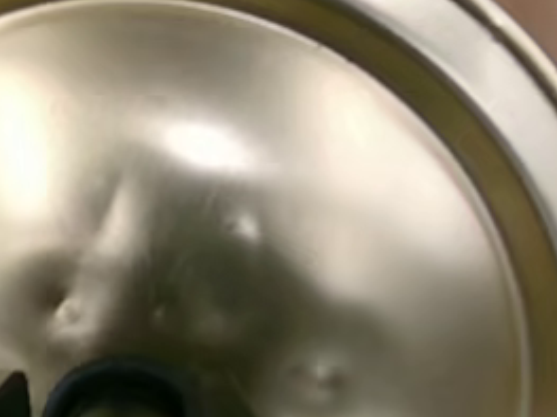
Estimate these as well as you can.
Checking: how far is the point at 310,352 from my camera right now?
15.3 centimetres or so.

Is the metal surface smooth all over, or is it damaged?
It is damaged, with several small dents in it.

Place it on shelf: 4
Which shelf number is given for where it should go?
It should go on shelf 4.

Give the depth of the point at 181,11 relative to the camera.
14.9 centimetres or so.

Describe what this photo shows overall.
A shiny, silvery round metal surface fills most of the view, with several small dents in it and a curved rim along the top and right. A dark, curved shape and another small dark piece show at the bottom left edge. A bit of brownish background is visible in the top right corner.

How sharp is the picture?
The picture is soft and blurry, with little fine detail.

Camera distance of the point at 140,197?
About 14.9 centimetres from the camera.

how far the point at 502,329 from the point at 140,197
Around 7.1 centimetres, point to point.

